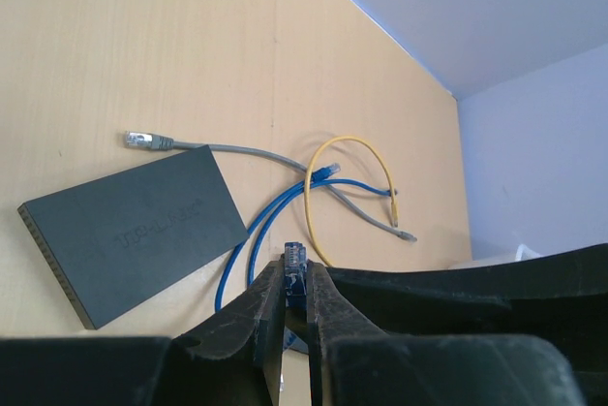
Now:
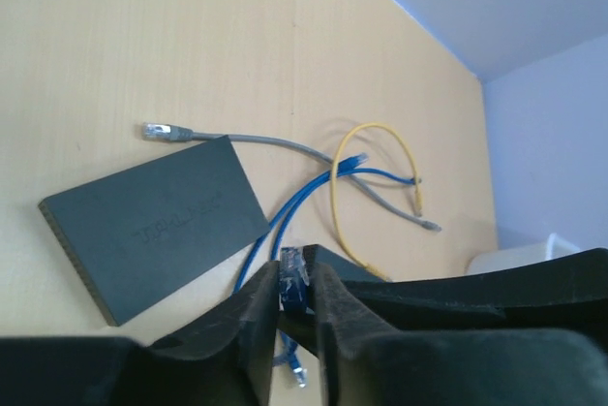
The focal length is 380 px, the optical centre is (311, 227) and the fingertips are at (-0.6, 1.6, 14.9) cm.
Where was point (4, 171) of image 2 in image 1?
out of view
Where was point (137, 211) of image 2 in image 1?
[118, 217]
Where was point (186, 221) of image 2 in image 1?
[166, 227]
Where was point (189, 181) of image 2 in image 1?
[169, 189]
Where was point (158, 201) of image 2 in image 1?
[138, 207]
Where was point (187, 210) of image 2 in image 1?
[167, 217]
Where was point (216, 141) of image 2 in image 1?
[197, 151]
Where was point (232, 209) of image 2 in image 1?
[211, 217]
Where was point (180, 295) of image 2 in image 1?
[158, 299]
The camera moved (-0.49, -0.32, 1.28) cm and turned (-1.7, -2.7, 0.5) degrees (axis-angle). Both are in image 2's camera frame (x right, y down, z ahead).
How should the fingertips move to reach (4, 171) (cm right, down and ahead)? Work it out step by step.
In image 1: out of view, so can't triangulate
Estimated depth: about 24.7 cm
Right of the camera: about -20.3 cm
Down from the camera: about -3.7 cm
From the fingertips = (right, down, depth) - fingertips = (-20.3, -3.7, 24.7) - (-0.6, 1.6, 14.9) = (-19.7, -5.3, 9.8) cm
Between the fingers? no
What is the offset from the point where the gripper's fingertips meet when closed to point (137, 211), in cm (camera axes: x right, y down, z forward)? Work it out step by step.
In image 1: (118, 217)
Lens distortion: small
With the camera's turn undone = (118, 217) rotated by (1.7, 2.7, -0.5) degrees = (140, 208)
Parallax in x = 140 - 137 = 3 px, too small to triangulate
Estimated depth: about 28.0 cm
Right of the camera = (x - centre x) * depth / focal length = (137 - 311) * 28.0 / 380 = -12.8 cm
Down from the camera = (y - centre y) * depth / focal length = (211 - 227) * 28.0 / 380 = -1.2 cm
From the fingertips = (right, down, depth) - fingertips = (-12.8, -1.2, 28.0) - (-0.6, 1.6, 14.9) = (-12.2, -2.8, 13.1) cm
Between the fingers? no
